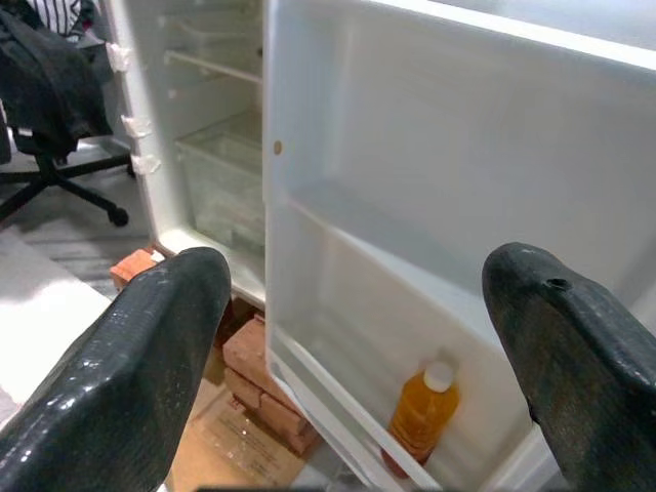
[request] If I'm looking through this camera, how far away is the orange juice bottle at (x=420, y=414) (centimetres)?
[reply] 47.6 cm.
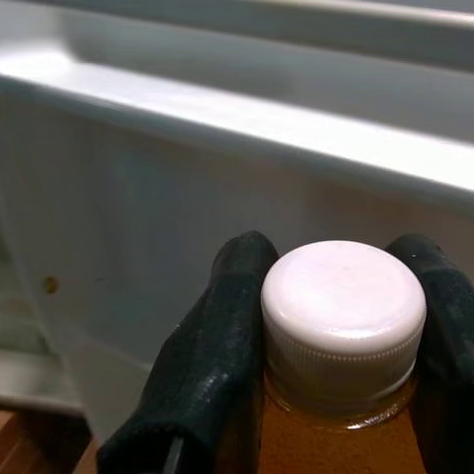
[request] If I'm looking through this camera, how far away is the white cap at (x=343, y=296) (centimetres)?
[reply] 6.6 cm.
